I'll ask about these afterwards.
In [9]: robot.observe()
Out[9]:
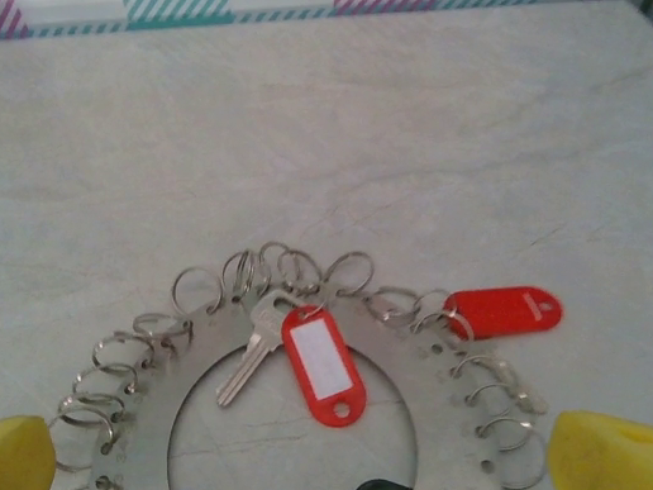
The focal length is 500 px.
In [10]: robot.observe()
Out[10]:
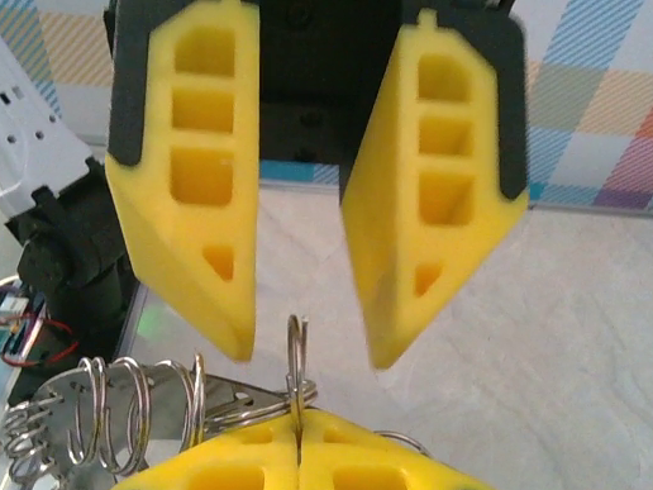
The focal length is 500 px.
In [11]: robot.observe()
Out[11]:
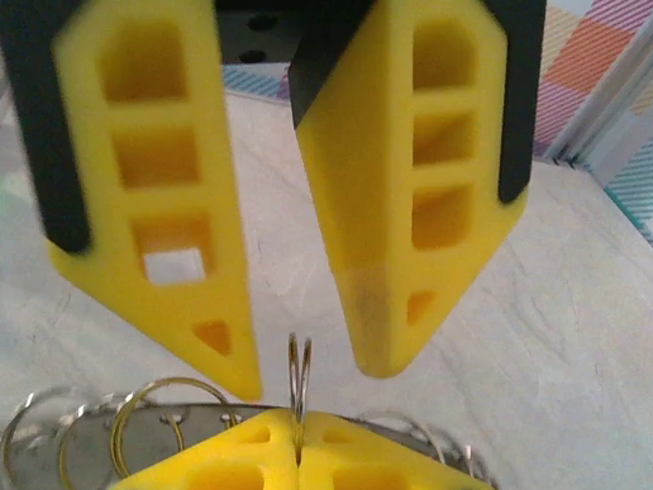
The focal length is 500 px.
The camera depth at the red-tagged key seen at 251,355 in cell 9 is 19.8 centimeters.
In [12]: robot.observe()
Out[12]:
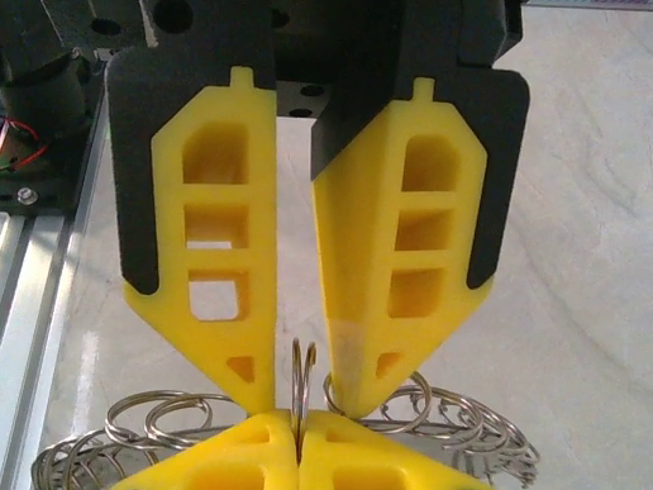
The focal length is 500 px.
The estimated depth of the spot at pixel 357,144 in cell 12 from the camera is 10.1 centimeters.
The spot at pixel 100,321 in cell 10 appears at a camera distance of 40.3 centimeters.
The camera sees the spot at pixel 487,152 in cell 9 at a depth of 28.2 centimeters.
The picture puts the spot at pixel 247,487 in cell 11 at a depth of 7.0 centimeters.
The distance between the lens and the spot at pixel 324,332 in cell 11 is 35.0 centimeters.
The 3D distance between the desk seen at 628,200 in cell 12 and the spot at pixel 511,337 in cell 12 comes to 19.7 centimeters.
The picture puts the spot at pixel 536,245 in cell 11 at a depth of 53.3 centimeters.
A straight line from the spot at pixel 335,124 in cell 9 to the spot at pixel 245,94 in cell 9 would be 6.7 centimeters long.
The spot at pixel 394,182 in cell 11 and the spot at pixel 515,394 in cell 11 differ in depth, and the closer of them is the spot at pixel 394,182 in cell 11.
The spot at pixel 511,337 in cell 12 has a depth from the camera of 36.9 centimeters.
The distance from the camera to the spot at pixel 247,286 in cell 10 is 8.2 centimeters.
